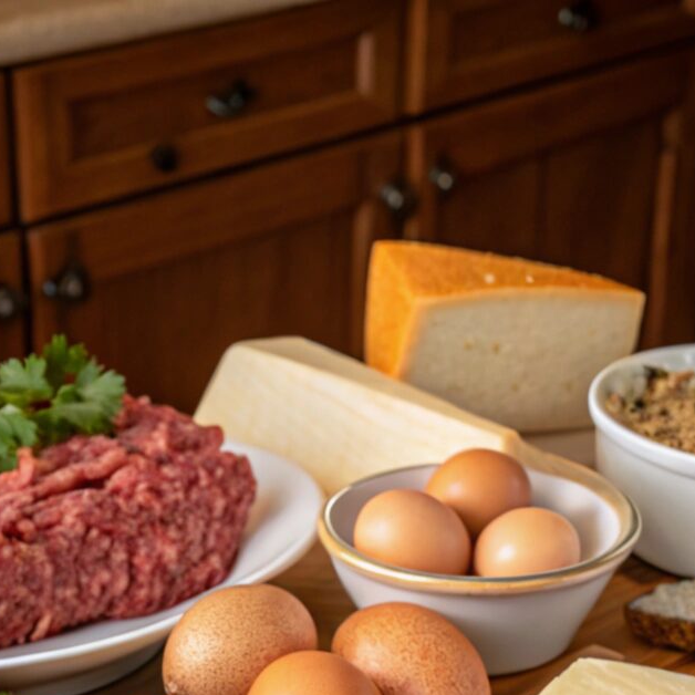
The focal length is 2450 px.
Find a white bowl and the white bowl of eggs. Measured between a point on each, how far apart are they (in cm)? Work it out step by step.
White bowl: pixel (495, 602), depth ≈ 93.2 cm
White bowl of eggs: pixel (484, 547), depth ≈ 95.4 cm
Offset across the image ≈ 2.1 cm
Depth offset = 95.4 - 93.2 = 2.2 cm
Distance = √(offset across the image² + depth offset²) = √(2.1² + 2.2²) = 3.0 cm
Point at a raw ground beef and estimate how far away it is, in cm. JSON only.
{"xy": [1, 530], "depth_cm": 95.0}
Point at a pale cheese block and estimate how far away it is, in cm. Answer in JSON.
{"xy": [335, 413], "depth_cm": 110.1}
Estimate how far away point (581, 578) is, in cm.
93.3
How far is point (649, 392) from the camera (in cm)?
108.1
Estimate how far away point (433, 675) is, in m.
0.885
